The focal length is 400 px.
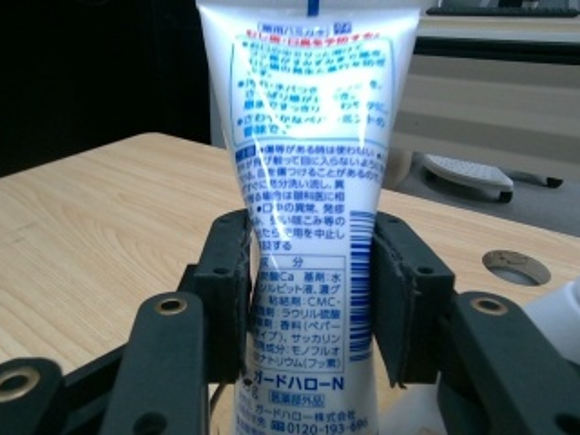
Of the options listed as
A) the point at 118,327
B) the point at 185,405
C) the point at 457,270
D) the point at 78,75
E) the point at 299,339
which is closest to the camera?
the point at 185,405

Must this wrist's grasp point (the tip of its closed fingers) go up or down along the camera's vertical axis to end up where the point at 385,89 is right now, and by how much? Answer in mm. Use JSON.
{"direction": "up", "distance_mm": 36}

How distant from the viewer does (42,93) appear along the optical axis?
3.565 ft

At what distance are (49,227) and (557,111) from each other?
122.7 cm

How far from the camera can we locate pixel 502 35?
2.922ft

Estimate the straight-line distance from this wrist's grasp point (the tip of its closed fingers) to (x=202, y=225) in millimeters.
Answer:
281

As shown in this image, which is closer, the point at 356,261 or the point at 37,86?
the point at 356,261

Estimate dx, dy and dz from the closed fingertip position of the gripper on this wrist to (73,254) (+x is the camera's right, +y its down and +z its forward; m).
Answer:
(-0.191, 0.026, 0.219)

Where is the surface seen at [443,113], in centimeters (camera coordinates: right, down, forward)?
(47.5, -32.5, 124.7)

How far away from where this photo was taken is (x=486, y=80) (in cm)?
114.3

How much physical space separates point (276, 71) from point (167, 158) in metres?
0.479

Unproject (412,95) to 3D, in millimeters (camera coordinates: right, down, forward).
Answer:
(389, -390, 1274)

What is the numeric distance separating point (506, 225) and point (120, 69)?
1.287 metres

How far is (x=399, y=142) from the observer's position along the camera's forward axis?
53.77 inches

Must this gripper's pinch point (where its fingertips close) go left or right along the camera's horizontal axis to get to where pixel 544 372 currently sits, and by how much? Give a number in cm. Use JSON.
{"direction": "right", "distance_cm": 3.2}

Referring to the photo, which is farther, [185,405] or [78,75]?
[78,75]

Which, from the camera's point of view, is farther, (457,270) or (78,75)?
(78,75)

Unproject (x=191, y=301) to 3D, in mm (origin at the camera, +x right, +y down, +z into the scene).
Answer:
(-18, 15, 70)

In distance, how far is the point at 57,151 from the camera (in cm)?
117.3

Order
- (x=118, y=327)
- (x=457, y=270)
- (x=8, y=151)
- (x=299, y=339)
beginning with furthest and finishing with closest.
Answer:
(x=8, y=151) > (x=457, y=270) > (x=118, y=327) > (x=299, y=339)

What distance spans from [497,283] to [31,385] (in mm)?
326

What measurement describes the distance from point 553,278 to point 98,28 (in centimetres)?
133.5

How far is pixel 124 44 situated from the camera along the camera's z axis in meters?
1.271

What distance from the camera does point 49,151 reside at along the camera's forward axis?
115.0 centimetres

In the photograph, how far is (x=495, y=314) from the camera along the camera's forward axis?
69 millimetres

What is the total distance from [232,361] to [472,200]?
68.25 inches

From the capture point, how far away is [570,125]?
1.088m
